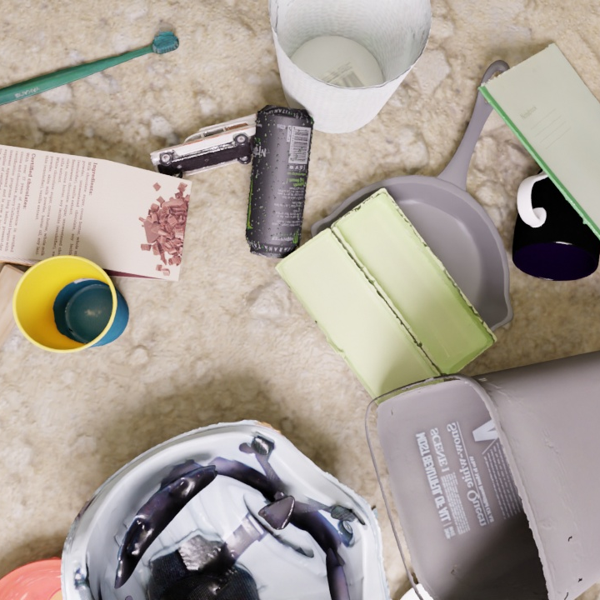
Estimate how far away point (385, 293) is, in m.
0.714
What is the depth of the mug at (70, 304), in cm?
66.0
